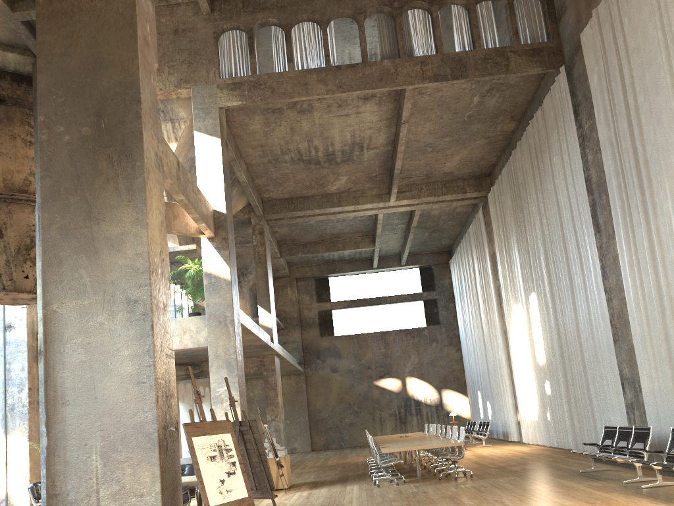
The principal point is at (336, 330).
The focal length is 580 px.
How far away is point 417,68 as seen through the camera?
43.6 ft

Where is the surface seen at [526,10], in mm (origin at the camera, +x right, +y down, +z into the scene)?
(4509, -7642, 13782)

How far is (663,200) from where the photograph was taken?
9449mm

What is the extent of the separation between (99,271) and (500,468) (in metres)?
9.99

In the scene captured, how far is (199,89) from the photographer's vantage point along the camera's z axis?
13.4 meters

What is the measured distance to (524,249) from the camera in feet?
55.8

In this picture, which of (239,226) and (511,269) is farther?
(239,226)

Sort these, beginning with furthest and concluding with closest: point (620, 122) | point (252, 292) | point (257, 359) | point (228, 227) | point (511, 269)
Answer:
1. point (252, 292)
2. point (257, 359)
3. point (511, 269)
4. point (228, 227)
5. point (620, 122)

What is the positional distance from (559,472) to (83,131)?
32.7 feet

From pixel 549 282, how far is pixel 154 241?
11.8 meters

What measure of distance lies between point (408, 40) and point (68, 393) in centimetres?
1193

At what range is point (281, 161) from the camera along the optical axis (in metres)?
17.7

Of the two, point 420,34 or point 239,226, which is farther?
point 239,226

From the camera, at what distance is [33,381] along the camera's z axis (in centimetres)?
1277

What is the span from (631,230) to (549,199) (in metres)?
4.25

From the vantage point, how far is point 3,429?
138 feet

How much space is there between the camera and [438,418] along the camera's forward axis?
28627mm

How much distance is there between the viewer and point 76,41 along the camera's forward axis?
6.10 metres

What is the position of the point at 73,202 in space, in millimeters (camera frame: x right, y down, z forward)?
(-2661, -1298, 5839)

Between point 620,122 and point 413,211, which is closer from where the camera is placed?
point 620,122

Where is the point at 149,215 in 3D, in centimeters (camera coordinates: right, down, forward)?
(-189, -116, 583)

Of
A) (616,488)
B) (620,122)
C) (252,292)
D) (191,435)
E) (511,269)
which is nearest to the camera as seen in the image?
(191,435)

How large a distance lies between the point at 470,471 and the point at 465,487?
1.40 meters
